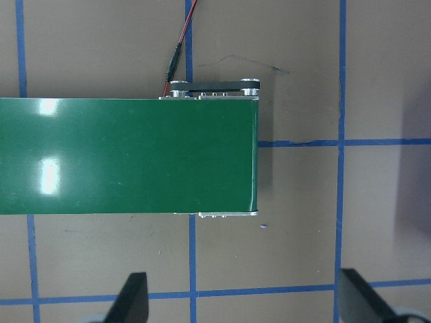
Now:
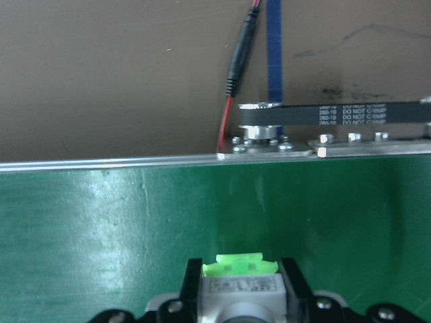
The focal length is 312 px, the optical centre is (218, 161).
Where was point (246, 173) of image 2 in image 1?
[168, 105]
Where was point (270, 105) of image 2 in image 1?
[183, 81]
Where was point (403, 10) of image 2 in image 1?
[245, 49]
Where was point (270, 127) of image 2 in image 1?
[183, 91]
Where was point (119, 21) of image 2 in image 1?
[116, 42]
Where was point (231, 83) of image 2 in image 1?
[168, 75]
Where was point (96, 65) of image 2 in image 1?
[102, 62]
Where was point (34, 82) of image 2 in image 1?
[68, 67]
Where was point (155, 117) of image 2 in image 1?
[129, 89]
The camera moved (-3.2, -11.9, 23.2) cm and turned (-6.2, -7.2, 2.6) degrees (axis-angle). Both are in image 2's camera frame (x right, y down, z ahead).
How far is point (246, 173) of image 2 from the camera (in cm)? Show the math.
In image 1: (168, 105)
Lens distortion: small
Without the rotation = (168, 105) rotated by (6.2, 7.2, -2.6) degrees = (204, 72)
Parallax in y = 72 − 173 = -101 px
Pixels from centre = 72 − 161 = -89 px
Depth = (focal length × move down − pixels from centre × move ahead) / parallax = (312 × (-11.9) − (-89) × 23.2) / (-101) = (-3712.8 − (-2064.8)) / (-101) = -1648 / (-101) = 16.3 cm
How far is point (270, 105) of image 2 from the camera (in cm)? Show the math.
In image 1: (183, 81)
Lens distortion: small
Without the rotation = (183, 81) rotated by (6.2, 7.2, -2.6) degrees = (217, 45)
Parallax in y = 45 − 105 = -60 px
Pixels from centre = 45 − 161 = -116 px
Depth = (focal length × move down − pixels from centre × move ahead) / parallax = (312 × (-11.9) − (-116) × 23.2) / (-60) = (-3712.8 − (-2691.2)) / (-60) = -1021.6 / (-60) = 17.0 cm
